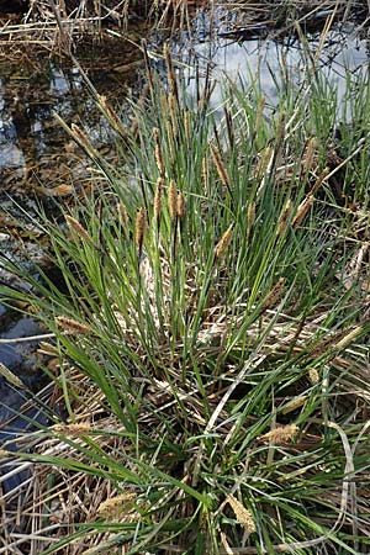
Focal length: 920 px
Estimate how far from the lens the sedge seed head seen at <158, 152> is. Answer in cm. -> 74.2 centimetres
I'd like to know the distance between the sedge seed head seen at <158, 152> and point <217, 297>. Answer in cm. -> 17.2 centimetres
Can you tell how far point <180, 364> is from the camera in cm? -> 77.4 centimetres
depth of point <217, 297>
Answer in cm. -> 85.4 centimetres
Quick one: depth of point <190, 248> in cm? -> 86.3 centimetres
